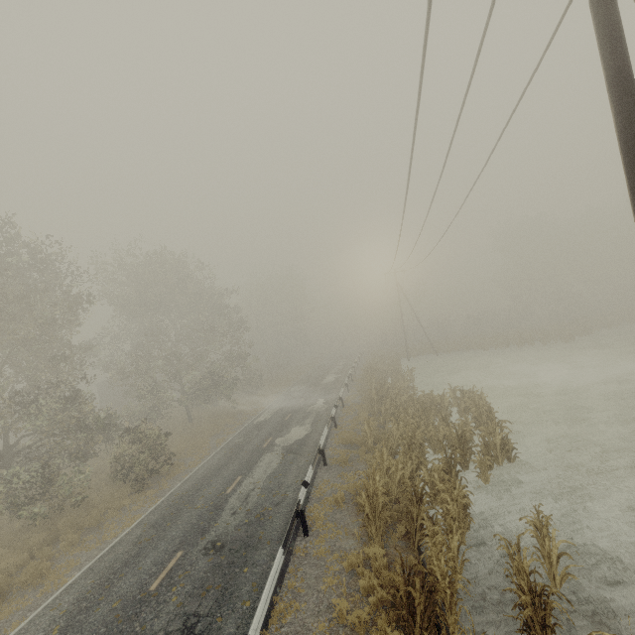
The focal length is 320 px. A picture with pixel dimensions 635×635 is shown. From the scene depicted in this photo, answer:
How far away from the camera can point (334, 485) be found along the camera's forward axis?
13.3 metres

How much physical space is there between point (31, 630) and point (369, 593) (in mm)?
9287

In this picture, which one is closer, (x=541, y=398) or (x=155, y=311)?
(x=541, y=398)

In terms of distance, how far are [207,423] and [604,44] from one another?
3022cm

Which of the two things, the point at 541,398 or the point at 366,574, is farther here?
the point at 541,398

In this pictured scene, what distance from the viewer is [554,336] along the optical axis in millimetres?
34625

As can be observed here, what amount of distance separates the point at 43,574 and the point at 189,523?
508 cm

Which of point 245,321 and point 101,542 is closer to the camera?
point 101,542

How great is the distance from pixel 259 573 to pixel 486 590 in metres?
5.92

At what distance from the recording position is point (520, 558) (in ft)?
22.8

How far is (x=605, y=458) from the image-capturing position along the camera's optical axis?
1218cm

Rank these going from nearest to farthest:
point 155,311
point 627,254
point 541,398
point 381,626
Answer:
point 381,626 < point 541,398 < point 155,311 < point 627,254

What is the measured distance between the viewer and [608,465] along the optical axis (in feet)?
38.4

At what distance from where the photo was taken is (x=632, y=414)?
604 inches

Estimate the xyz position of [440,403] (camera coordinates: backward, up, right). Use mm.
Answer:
(-20031, -5415, 7731)

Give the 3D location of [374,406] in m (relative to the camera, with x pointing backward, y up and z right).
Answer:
(-22.16, -6.20, 3.98)

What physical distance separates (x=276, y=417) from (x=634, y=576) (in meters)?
21.3

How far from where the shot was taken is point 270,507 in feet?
40.3

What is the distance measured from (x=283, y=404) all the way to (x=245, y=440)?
8.64 m

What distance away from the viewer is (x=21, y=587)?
10.9m

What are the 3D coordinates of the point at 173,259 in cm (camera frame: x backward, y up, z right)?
(-2989, 546, -1359)

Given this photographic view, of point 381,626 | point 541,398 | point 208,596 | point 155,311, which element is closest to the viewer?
point 381,626

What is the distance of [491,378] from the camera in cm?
2711
